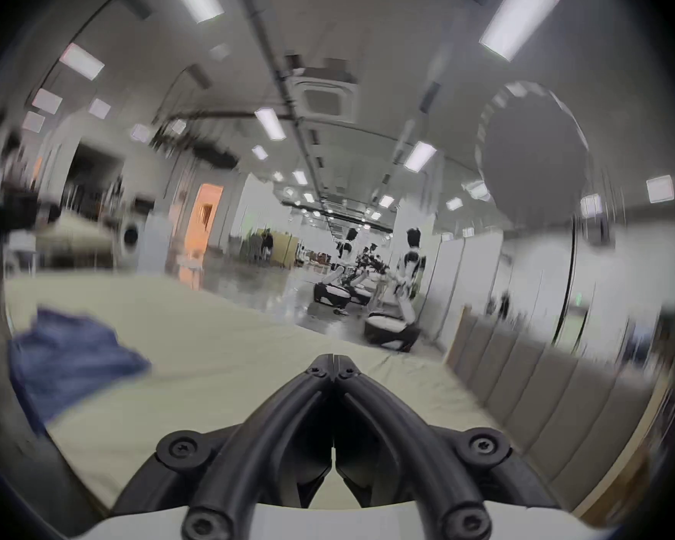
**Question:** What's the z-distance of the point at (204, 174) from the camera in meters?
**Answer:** 6.24 m

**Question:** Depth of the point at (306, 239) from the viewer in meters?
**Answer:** 7.19 m

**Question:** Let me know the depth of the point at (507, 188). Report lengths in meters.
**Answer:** 1.01 m

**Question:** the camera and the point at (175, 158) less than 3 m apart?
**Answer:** no

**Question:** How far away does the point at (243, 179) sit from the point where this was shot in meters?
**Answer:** 6.46 m

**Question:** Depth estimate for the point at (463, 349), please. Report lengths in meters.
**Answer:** 1.00 m

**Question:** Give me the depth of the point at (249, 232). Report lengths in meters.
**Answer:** 6.75 m

